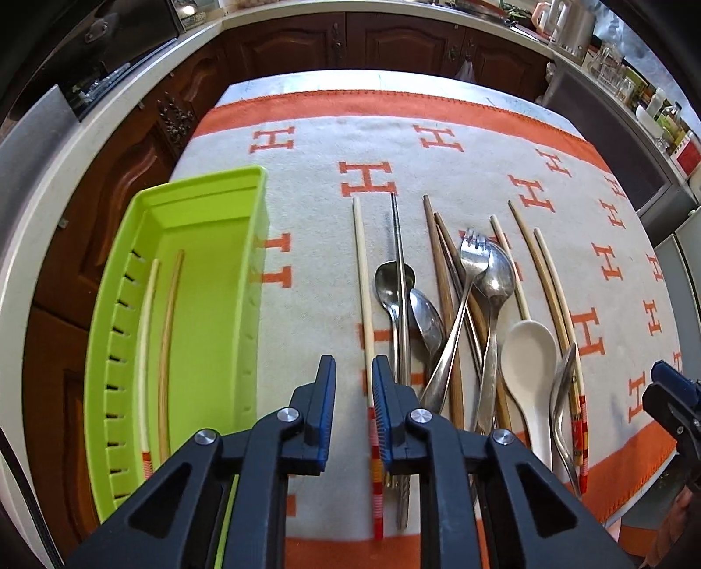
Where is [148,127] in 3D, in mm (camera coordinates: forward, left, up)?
(286, 331, 281)

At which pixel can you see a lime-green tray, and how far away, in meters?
(210, 205), 0.180 meters

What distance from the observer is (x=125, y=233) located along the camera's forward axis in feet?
0.48

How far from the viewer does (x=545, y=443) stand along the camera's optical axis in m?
0.13

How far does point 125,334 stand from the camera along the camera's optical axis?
145 mm

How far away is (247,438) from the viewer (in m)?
0.07

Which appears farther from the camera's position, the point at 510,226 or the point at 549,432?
the point at 510,226

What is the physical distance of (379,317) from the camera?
171mm

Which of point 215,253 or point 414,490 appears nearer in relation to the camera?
point 414,490

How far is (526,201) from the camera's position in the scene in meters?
0.21

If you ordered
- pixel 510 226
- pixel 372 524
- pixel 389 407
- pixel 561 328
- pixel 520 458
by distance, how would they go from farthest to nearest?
pixel 510 226, pixel 561 328, pixel 372 524, pixel 389 407, pixel 520 458

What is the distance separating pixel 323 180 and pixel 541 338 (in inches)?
8.08

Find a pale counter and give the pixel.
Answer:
(64, 165)

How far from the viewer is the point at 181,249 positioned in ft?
0.61

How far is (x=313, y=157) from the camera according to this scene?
225 mm

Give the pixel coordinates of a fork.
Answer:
(464, 298)

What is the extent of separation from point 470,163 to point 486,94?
0.25m

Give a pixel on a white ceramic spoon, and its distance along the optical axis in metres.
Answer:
(528, 355), 0.144 metres

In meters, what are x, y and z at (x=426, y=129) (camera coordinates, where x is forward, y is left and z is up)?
(0.247, -0.085, 0.184)

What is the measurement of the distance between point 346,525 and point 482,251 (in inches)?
8.01

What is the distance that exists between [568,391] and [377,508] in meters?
0.16
